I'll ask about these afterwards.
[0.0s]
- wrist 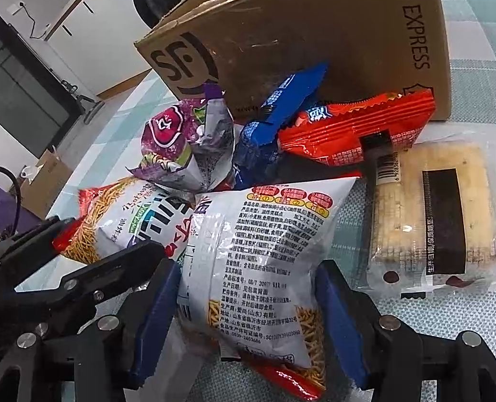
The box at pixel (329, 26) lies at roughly one hundred thirty-four millimetres from the camera.
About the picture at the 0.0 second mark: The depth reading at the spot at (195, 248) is one hundred nineteen millimetres.
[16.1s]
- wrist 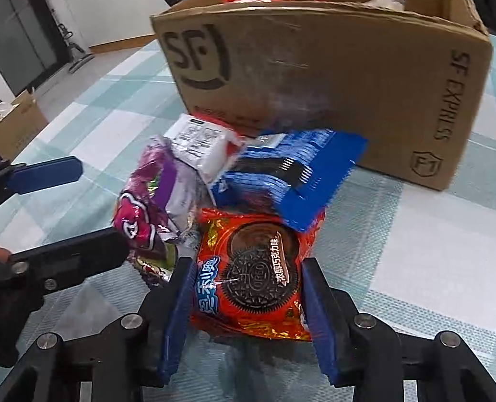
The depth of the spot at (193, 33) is one hundred sixty-nine millimetres.
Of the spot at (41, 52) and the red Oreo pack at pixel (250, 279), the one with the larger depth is the spot at (41, 52).
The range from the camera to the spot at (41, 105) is one thousand nine hundred fifty-three millimetres.
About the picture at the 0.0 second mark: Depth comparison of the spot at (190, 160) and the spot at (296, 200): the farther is the spot at (190, 160).
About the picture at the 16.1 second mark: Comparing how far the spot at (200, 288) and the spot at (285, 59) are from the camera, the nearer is the spot at (200, 288).
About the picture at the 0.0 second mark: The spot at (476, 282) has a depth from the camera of one hundred one millimetres.
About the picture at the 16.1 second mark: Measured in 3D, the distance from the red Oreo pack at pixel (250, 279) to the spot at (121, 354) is fifty-nine millimetres.
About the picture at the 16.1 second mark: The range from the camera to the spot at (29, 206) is two hundred fifty-six millimetres.
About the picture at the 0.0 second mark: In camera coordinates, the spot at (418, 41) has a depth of one hundred seventeen millimetres.
